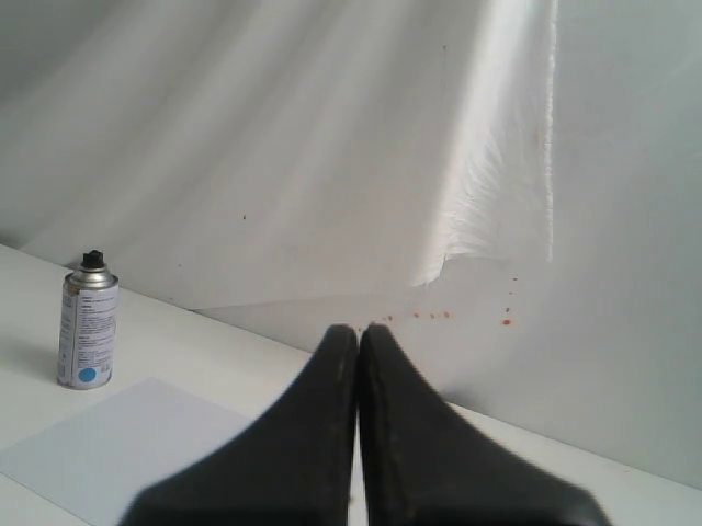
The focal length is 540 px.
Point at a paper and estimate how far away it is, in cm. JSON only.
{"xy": [126, 444], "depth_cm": 57.4}
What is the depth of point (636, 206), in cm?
63.7
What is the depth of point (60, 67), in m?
0.94
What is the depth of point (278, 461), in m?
0.06
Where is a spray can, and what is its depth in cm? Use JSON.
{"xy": [87, 327], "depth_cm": 63.6}
